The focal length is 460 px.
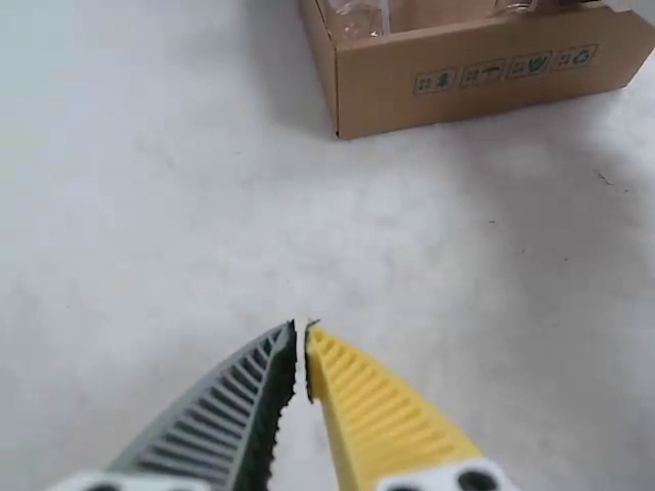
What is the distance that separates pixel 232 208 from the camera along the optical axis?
0.22m

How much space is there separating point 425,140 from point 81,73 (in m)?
0.20

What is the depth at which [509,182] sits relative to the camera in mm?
220

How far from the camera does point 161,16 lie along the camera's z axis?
294mm

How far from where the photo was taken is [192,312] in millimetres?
195

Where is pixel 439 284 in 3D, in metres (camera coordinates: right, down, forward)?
(0.047, 0.016, 0.196)

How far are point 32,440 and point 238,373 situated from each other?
0.12 m

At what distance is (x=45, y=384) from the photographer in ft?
0.60

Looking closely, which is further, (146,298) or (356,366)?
(146,298)

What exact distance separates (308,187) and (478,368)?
0.11m

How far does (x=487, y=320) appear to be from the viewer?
18.7 cm

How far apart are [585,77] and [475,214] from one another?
3.70 inches

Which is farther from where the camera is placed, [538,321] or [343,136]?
[343,136]

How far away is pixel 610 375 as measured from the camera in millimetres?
175

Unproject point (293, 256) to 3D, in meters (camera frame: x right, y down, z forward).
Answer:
(-0.016, 0.004, 0.206)

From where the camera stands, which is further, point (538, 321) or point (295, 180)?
point (295, 180)

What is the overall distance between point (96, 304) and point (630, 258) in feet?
0.75

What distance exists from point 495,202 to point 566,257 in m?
0.04

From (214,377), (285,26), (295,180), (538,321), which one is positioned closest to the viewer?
(214,377)

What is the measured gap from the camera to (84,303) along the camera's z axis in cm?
19.9

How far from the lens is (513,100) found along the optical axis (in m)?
0.24

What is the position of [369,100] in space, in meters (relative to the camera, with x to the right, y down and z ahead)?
(0.019, -0.068, 0.216)

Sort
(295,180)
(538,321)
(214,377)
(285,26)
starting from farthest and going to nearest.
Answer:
(285,26)
(295,180)
(538,321)
(214,377)
